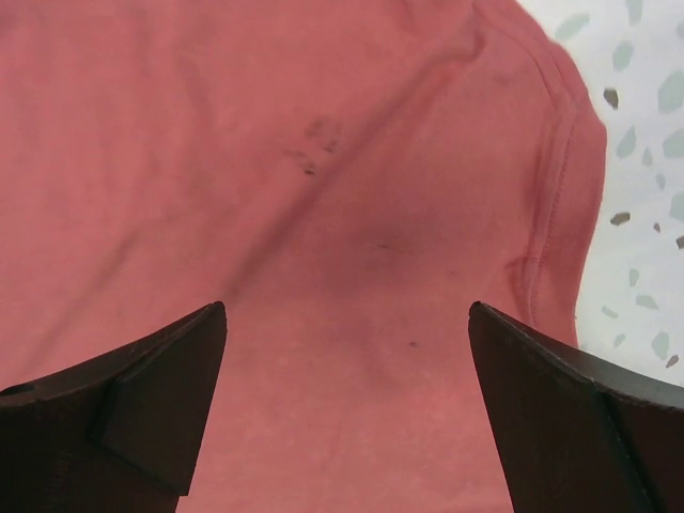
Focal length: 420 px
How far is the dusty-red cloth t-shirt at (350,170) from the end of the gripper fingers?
It's 0.079 meters.
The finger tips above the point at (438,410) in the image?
Yes.
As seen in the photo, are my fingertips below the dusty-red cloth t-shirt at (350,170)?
Yes.
